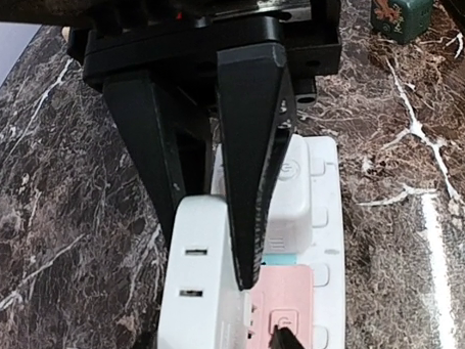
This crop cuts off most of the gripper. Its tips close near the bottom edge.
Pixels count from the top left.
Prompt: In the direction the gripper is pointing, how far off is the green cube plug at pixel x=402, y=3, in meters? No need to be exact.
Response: I'd say 0.29 m.

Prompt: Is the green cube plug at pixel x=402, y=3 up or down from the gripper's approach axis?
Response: Move the gripper up.

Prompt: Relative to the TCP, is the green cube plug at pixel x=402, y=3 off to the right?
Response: yes

